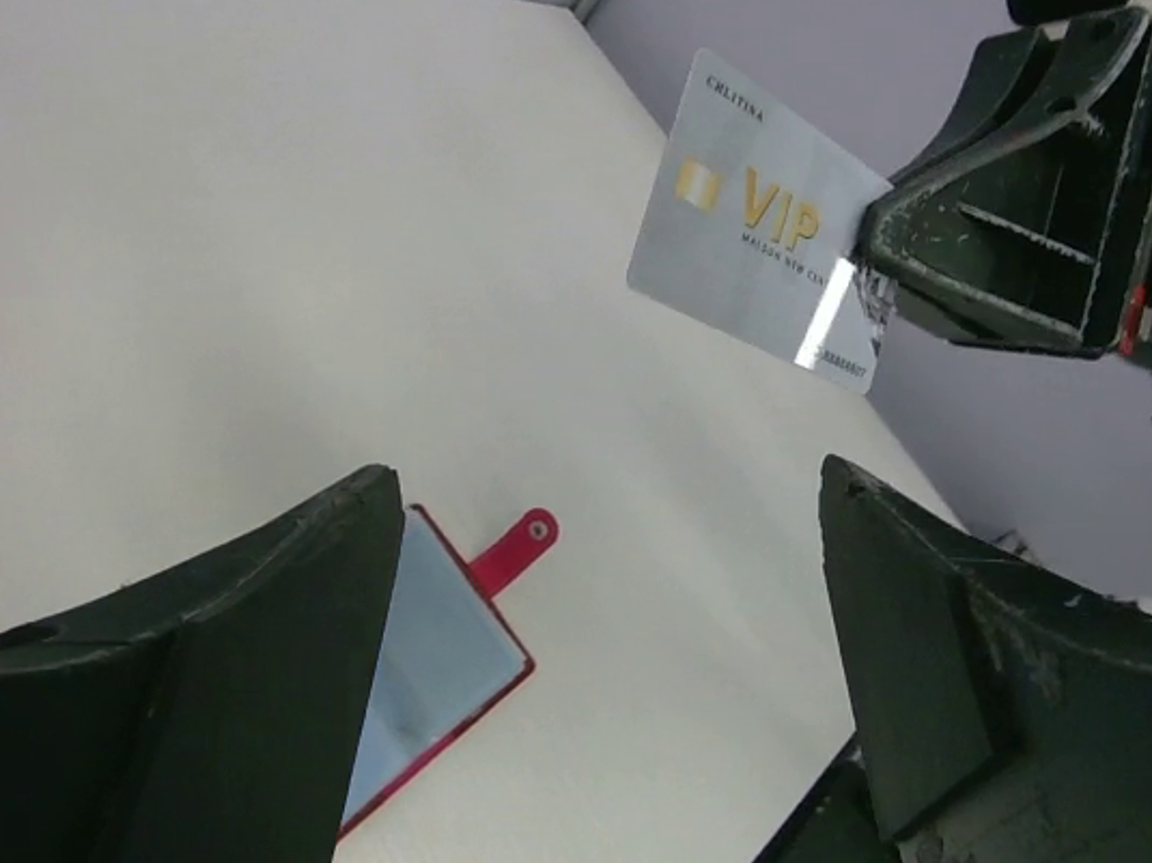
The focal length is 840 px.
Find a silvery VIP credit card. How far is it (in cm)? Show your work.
Position in the image: (754, 209)
Endpoints: (731, 335), (821, 135)
Apparent size = sqrt((821 - 731)^2 + (335 - 135)^2) = 219 px
Real size ≈ 5.2 cm
Distance from the camera = focal length * real size / apparent size = 840 * 5.2 / 219 = 19.9 cm
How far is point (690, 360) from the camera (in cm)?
65.9
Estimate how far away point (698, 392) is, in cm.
63.9
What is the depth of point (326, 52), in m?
0.62
